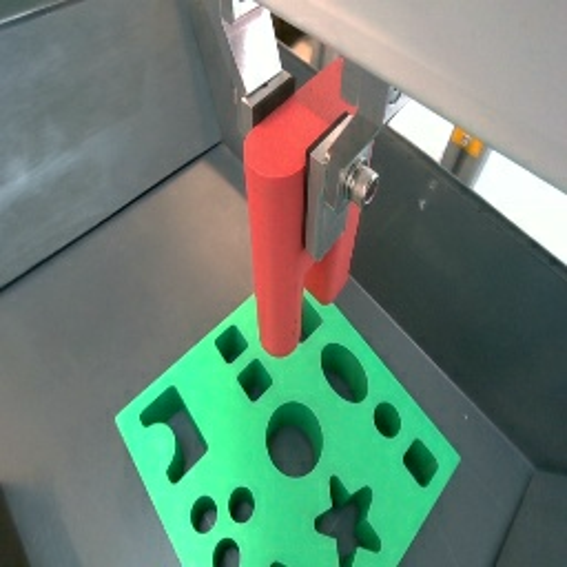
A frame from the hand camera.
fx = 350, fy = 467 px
Operator: is the spot at x=479, y=109 closer than 1 inch to the camera
Robot: no
Operator: is the spot at x=433, y=430 closer than 7.3 inches to the camera
Robot: no
Operator: is the spot at x=280, y=83 closer than 3 inches to the camera
Robot: no
Operator: is the spot at x=464, y=530 closer than 20 inches to the camera
Robot: yes
Operator: is the spot at x=200, y=311 closer than 20 inches to the camera
Robot: yes
Operator: is the spot at x=122, y=468 closer than 11 inches to the camera
Robot: no
Operator: How far would I have to move to get from the spot at x=433, y=430 to the spot at x=464, y=530 in a straight line? Answer in a sentence.
Robot: I get 3.4 inches.
